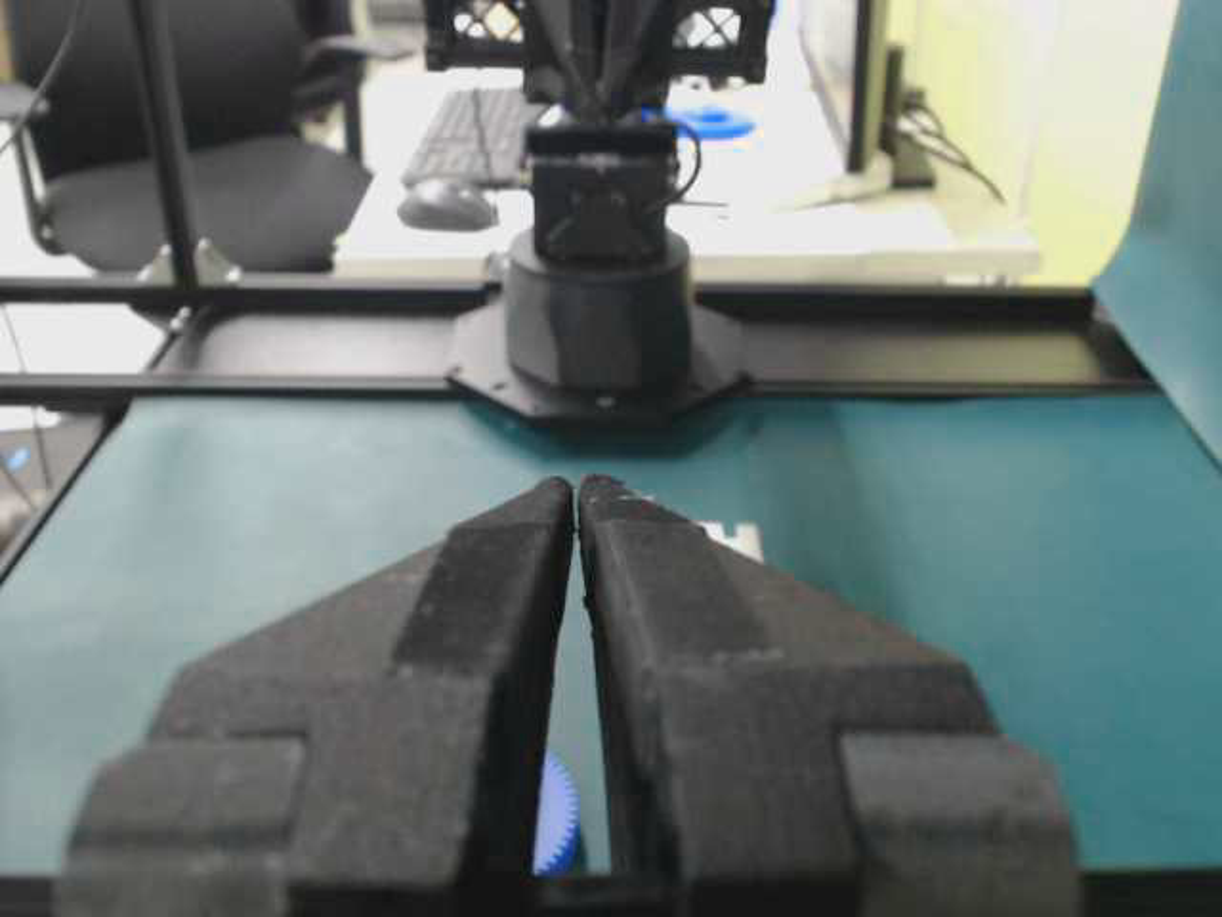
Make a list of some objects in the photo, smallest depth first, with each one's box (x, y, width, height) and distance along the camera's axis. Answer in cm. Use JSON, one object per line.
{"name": "white desk", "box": [336, 63, 705, 222], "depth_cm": 117.0}
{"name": "gray computer mouse", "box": [399, 178, 97, 53], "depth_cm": 117.0}
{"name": "black keyboard", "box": [403, 88, 143, 99], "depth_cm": 138.3}
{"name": "black office chair", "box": [6, 0, 368, 271], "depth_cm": 192.5}

